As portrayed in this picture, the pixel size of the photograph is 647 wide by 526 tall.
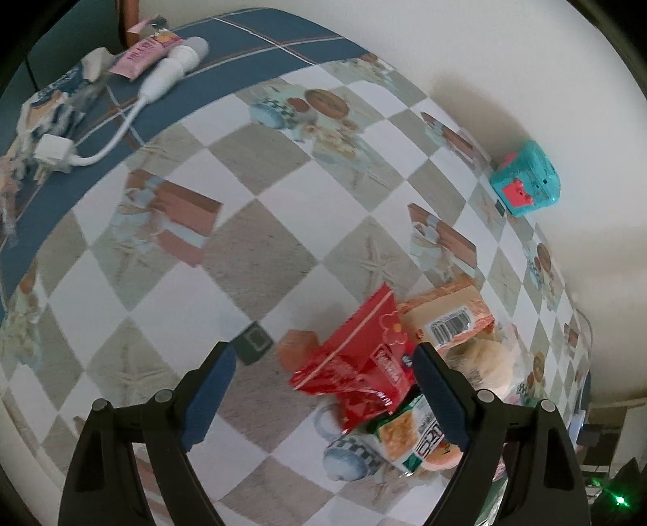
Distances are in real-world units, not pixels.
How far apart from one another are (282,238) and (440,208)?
162 mm

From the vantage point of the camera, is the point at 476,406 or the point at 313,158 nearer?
the point at 476,406

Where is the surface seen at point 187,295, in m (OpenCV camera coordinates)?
(-0.087, 0.011, 0.143)

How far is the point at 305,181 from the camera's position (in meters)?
0.185

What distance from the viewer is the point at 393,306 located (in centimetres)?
13.7

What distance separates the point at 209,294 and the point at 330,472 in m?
0.154

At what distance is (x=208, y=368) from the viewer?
8.3cm

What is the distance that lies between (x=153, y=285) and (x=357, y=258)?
147 mm

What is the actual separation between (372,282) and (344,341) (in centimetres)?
7.1

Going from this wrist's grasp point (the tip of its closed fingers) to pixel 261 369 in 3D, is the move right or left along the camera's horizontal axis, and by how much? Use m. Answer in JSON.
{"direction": "left", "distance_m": 0.038}

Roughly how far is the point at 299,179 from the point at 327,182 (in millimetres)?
24

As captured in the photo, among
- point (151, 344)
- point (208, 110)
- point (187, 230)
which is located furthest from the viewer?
point (208, 110)

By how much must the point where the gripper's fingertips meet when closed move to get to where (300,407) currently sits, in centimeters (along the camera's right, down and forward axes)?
(-1.4, 5.1, 1.8)

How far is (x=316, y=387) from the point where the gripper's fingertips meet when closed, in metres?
0.025

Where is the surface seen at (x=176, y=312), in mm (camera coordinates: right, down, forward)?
(-93, 22, 139)

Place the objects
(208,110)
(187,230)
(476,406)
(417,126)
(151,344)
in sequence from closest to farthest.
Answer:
(476,406), (151,344), (187,230), (208,110), (417,126)

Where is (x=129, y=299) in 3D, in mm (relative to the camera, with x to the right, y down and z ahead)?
(-129, 14, 129)

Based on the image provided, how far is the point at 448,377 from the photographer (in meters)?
0.078

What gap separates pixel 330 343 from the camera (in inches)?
4.79

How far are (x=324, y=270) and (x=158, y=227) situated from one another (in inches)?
4.88

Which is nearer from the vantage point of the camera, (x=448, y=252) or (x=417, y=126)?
(x=448, y=252)

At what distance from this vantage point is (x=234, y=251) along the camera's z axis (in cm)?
15.8

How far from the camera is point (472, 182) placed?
0.841 feet

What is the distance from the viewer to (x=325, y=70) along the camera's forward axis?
23.1cm

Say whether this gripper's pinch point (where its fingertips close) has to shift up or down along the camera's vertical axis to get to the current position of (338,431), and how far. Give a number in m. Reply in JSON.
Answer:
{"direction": "down", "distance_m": 0.074}

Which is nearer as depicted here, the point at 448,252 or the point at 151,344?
the point at 151,344

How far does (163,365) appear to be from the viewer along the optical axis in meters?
0.128
